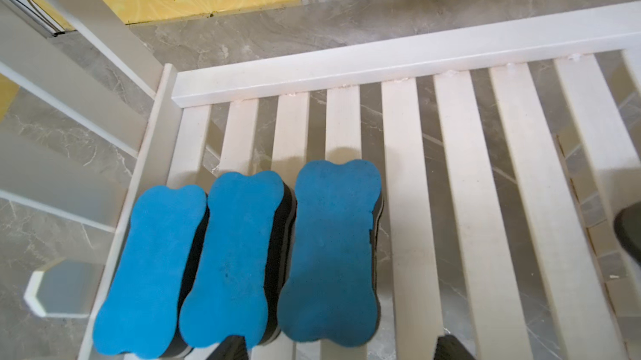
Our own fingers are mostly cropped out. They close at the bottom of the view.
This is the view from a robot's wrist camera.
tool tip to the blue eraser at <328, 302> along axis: 1.7 centimeters
